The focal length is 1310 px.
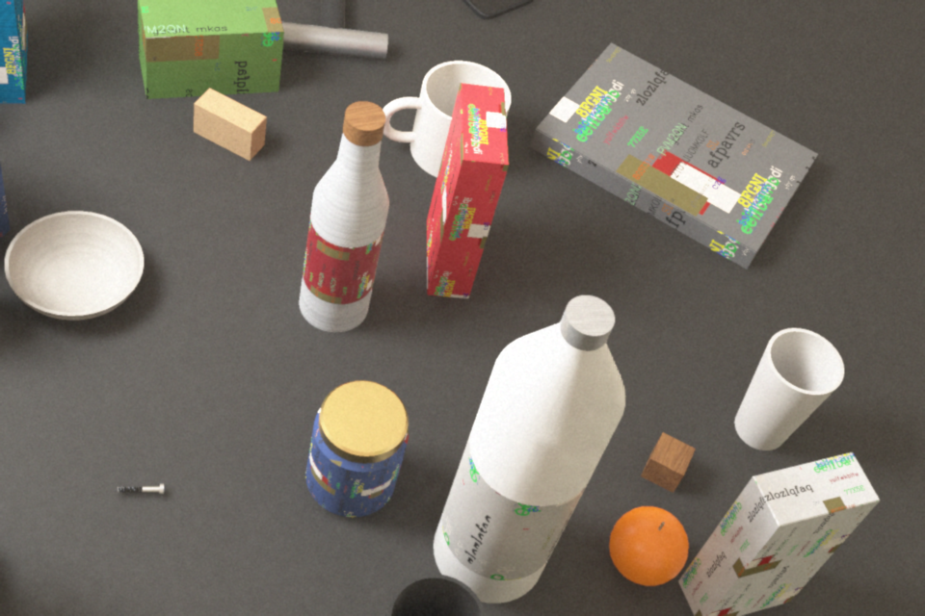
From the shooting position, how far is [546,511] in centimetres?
88.6

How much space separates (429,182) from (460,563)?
0.416 metres

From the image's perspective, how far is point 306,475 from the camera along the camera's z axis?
1.022 metres

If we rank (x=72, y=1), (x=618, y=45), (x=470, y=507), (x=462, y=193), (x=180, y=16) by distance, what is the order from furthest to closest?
(x=618, y=45) > (x=72, y=1) > (x=180, y=16) > (x=462, y=193) > (x=470, y=507)

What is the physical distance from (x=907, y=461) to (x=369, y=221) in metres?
0.522

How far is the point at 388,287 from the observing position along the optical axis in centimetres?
116.4

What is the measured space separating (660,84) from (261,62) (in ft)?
1.344

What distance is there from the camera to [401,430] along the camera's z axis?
0.963 m

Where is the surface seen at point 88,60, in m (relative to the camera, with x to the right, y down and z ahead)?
(-0.361, -0.239, 1.265)

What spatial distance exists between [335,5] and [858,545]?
727 millimetres

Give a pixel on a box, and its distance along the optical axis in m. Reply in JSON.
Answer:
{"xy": [209, 46], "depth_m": 1.215}

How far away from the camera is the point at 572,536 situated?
1.046 m

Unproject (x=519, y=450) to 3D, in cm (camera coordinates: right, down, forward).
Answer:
(3.6, 9.1, 83.3)

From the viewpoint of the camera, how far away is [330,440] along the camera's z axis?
0.950 metres

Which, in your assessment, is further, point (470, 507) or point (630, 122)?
point (630, 122)

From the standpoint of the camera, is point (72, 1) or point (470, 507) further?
point (72, 1)

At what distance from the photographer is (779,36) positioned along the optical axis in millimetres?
1480

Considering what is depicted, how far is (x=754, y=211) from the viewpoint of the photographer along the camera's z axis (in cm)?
126.7
